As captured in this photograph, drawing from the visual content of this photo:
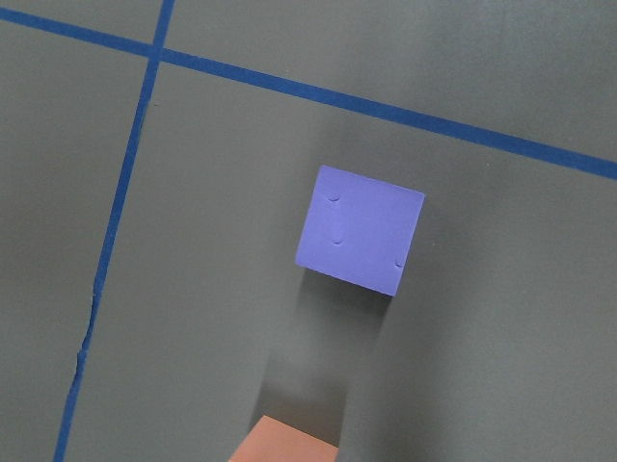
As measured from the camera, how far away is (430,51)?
11.49 inches

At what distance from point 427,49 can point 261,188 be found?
5.80 inches

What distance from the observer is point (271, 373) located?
33.3 cm

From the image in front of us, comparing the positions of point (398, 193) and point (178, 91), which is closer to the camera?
point (398, 193)

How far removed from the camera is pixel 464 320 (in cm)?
29.6

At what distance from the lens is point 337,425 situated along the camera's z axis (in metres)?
0.322

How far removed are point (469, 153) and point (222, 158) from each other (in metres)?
0.176

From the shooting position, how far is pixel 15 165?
384 millimetres

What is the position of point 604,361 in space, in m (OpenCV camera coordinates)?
(0.184, 0.082, 0.276)

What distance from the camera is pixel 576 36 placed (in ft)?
0.886

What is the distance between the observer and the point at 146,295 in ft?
1.172

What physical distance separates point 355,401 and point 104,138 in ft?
0.928

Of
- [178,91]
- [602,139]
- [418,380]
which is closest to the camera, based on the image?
[602,139]

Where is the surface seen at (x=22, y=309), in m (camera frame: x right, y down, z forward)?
(-0.252, 0.071, 0.390)

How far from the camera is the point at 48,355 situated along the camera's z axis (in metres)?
0.386

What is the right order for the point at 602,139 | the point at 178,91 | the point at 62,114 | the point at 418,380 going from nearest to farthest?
the point at 602,139, the point at 418,380, the point at 178,91, the point at 62,114

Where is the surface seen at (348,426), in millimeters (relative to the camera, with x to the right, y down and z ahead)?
(29, 143, 320)

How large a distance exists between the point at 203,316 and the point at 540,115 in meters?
0.274

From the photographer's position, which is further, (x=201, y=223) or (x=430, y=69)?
(x=201, y=223)

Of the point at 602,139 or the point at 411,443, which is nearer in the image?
the point at 602,139

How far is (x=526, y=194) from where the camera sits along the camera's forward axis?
28.2 cm

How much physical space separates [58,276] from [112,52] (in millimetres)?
192
